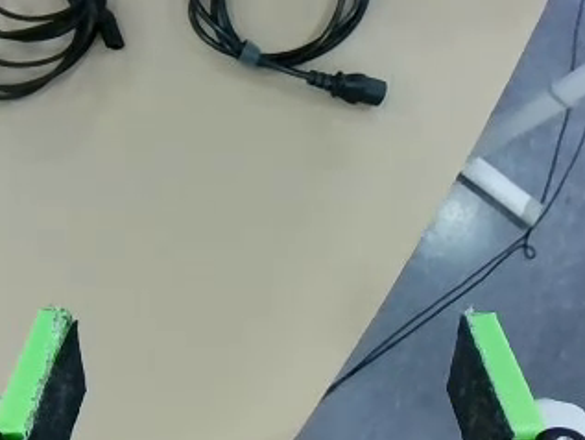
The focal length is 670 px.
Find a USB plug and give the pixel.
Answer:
(17, 0)

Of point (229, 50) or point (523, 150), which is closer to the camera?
point (229, 50)

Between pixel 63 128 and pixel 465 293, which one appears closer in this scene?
pixel 63 128

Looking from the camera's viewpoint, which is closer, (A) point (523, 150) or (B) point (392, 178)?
(B) point (392, 178)

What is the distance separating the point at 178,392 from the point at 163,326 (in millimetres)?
50

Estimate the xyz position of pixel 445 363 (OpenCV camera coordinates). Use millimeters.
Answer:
(354, 334, 1493)

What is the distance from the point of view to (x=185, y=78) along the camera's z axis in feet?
1.662

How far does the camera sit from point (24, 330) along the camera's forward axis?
1.469ft

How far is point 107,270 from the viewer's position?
46.9 centimetres

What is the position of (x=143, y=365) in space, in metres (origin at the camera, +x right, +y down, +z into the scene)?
(-0.106, 0.106, 0.464)

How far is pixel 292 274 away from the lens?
0.501 m

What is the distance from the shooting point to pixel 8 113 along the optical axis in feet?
1.538

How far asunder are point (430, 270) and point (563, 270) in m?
0.371

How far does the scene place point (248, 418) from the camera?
0.476 metres

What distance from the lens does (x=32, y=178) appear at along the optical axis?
1.528 ft

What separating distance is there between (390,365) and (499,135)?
0.555m

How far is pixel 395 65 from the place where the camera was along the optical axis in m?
0.551

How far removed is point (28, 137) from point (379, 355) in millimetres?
1124
